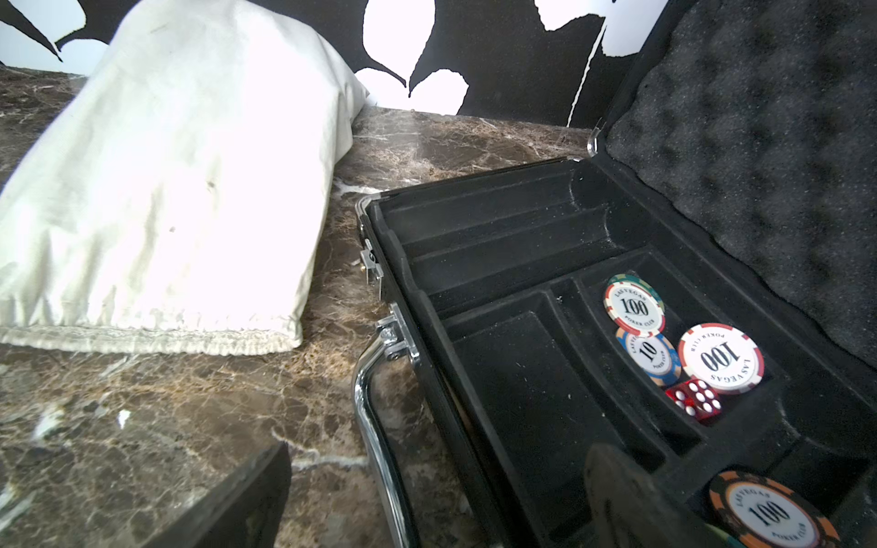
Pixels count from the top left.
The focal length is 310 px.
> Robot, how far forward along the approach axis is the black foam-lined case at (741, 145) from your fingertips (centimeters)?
14.9
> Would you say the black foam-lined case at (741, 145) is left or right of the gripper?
right
